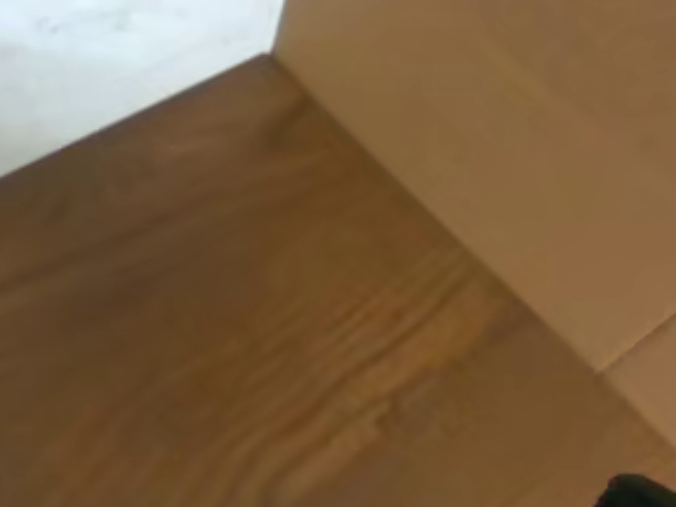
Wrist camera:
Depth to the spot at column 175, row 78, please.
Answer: 697 millimeters
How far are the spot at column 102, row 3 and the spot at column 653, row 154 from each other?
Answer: 391 millimeters
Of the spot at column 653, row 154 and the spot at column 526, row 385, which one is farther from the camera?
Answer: The spot at column 526, row 385
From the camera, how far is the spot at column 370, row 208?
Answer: 694 millimeters
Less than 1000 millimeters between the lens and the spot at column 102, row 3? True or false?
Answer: True
